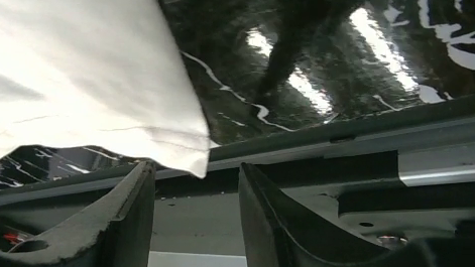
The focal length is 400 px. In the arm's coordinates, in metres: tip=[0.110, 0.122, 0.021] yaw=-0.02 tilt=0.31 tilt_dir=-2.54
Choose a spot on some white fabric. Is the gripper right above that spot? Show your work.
White fabric: at (20, 30)
Where the gripper would land: (203, 146)
Error right in the picture ≈ -0.055 m
Error up in the picture ≈ 0.053 m
Picture right, in the arm's axes = (cos(yaw), sin(yaw)) = (cos(-0.02), sin(-0.02)) = (1.000, -0.020)
Picture up, in the arm's axes = (-sin(yaw), cos(yaw)) = (0.020, 1.000)
Move = error right * picture right + error up * picture up = -0.055 * (1.000, -0.020) + 0.053 * (0.020, 1.000) = (-0.054, 0.054) m
Goal = tip + move = (0.110, 0.122) + (-0.054, 0.054) = (0.056, 0.176) m
Length of the move = sqrt((-0.054)^2 + 0.054^2) = 0.076 m
Lined up (within 0.02 m)? 0.076 >= 0.02, so no
